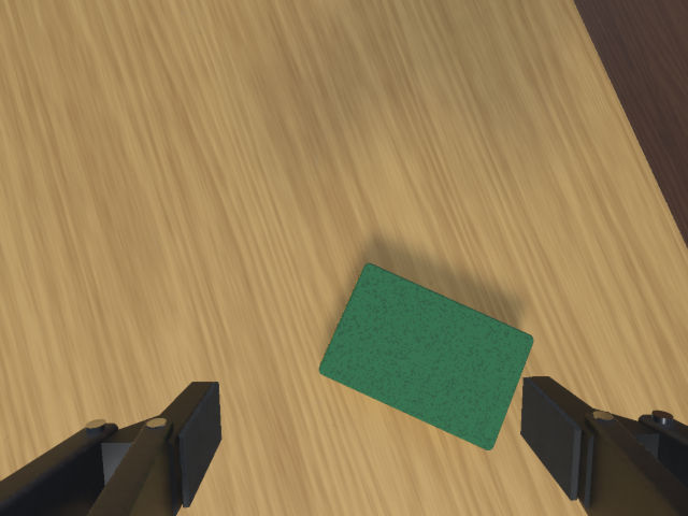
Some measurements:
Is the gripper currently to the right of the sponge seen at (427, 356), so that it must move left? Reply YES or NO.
NO

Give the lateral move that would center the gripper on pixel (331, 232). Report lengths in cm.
About 1.5 centimeters to the left, I think.

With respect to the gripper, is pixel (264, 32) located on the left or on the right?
Left, as far as I can tell.

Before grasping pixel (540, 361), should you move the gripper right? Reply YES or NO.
YES

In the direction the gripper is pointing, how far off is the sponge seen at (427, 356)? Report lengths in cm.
11.1 centimeters from the fingertips.

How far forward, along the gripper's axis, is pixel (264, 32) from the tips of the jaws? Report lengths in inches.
Around 7.6 inches to go.

